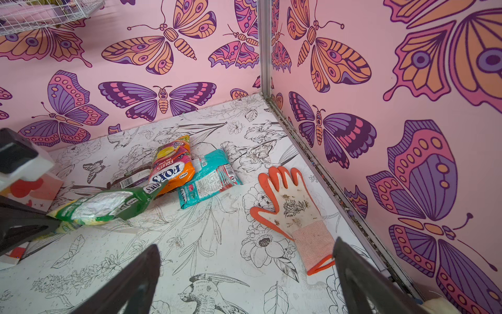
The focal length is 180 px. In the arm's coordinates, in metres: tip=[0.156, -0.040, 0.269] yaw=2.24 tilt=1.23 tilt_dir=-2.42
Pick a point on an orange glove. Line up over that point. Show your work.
Orange glove: at (290, 207)
Where the gripper would land: (268, 307)
Gap right in the picture ≈ 0.062 m
Gap up in the picture ≈ 0.150 m
Picture right, in the arm's axes = (cos(yaw), sin(yaw)) = (cos(2.24), sin(2.24)) = (-0.620, 0.784)
Picture up, in the arm's axes = (-sin(yaw), cos(yaw)) = (-0.784, -0.620)
Move = gap right × picture right + gap up × picture up = 0.062 × (-0.620, 0.784) + 0.150 × (-0.784, -0.620) = (-0.156, -0.044) m
New position = tip + move = (0.156, -0.040) + (-0.156, -0.044) = (0.000, -0.084) m
Length of the move = √((-0.156)² + (-0.044)²) = 0.162 m
Lined up before moving (within 0.02 m)? 0.162 ≥ 0.02, so no
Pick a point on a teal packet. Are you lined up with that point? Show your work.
Teal packet: at (206, 179)
Where the gripper would land: (268, 307)
Gap right in the picture ≈ -0.127 m
Gap up in the picture ≈ 0.231 m
Picture right, in the arm's axes = (cos(yaw), sin(yaw)) = (cos(2.24), sin(2.24)) = (-0.620, 0.784)
Picture up, in the arm's axes = (-sin(yaw), cos(yaw)) = (-0.784, -0.620)
Move = gap right × picture right + gap up × picture up = -0.127 × (-0.620, 0.784) + 0.231 × (-0.784, -0.620) = (-0.102, -0.243) m
New position = tip + move = (0.156, -0.040) + (-0.102, -0.243) = (0.054, -0.283) m
Length of the move = √((-0.102)² + (-0.243)²) = 0.264 m
Lined up (within 0.02 m)? 0.264 ≥ 0.02, so no
